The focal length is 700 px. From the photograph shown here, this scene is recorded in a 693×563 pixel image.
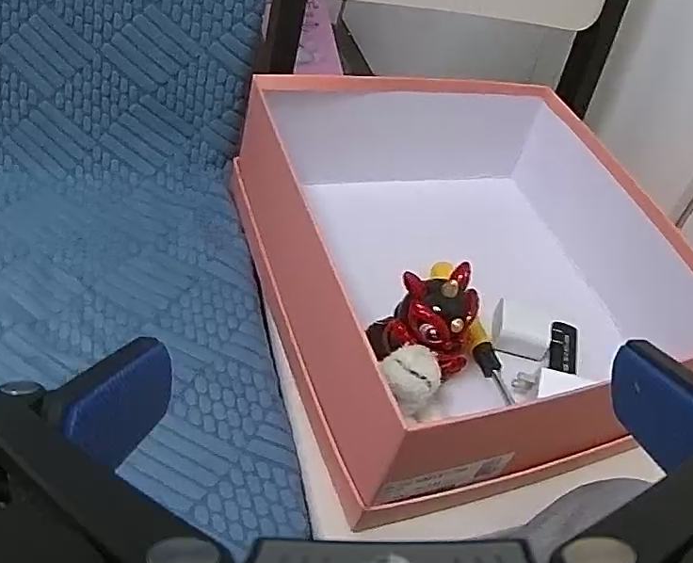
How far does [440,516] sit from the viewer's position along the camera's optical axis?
1.467 feet

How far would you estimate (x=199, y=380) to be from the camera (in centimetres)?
48.9

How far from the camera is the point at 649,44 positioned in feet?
2.234

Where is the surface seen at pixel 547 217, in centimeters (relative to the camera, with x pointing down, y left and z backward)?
(-6.3, -20.1, -69.4)

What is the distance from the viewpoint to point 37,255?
52.9 cm

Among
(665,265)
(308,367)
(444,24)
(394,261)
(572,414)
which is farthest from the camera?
(444,24)

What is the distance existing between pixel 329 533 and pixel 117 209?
32.4cm

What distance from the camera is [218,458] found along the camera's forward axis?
451 millimetres

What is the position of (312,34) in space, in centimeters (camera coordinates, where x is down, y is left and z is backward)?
(-47.4, 7.0, -131.7)

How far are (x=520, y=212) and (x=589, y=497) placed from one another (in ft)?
1.127

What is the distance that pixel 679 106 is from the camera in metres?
0.651

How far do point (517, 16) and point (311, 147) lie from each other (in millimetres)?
227

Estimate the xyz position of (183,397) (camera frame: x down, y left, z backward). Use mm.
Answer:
(81, 112, -478)

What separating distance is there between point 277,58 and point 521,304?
28.7 centimetres

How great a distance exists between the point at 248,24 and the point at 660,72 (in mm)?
428

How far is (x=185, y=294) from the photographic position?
21.41 inches

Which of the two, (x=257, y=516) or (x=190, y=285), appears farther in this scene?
(x=190, y=285)

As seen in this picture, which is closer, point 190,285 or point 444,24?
point 190,285

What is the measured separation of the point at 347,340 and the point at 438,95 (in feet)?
1.026

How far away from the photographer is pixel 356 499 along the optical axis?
423 millimetres

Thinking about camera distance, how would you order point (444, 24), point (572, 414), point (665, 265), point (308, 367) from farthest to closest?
point (444, 24), point (665, 265), point (308, 367), point (572, 414)

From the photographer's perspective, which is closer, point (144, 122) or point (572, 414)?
point (572, 414)

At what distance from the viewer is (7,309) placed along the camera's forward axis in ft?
1.599
